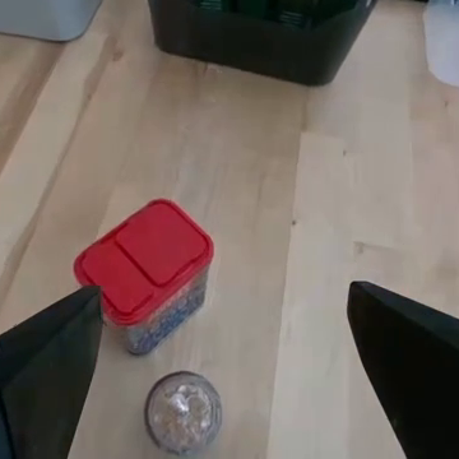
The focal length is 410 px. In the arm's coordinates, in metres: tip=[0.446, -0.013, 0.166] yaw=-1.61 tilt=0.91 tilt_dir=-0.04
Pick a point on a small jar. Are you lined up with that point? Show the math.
Small jar: pixel (147, 262)
Spot straight below the gripper: (201, 386)
Error right in the picture ~ -0.027 m
Error up in the picture ~ 0.054 m
Picture right, in the arm's axes = (cos(yaw), sin(yaw)) = (cos(-1.61), sin(-1.61)) = (-0.039, -0.999)
Picture up, in the arm's axes = (-sin(yaw), cos(yaw)) = (0.999, -0.039)
Move = error right * picture right + error up * picture up = -0.027 * (-0.039, -0.999) + 0.054 * (0.999, -0.039) = (0.055, 0.025) m
Goal = tip + move = (0.446, -0.013) + (0.055, 0.025) = (0.501, 0.012) m
Distance to move = sqrt(0.055**2 + 0.025**2) = 0.060 m
Lined up (within 0.02 m)? 0.060 >= 0.02, so no
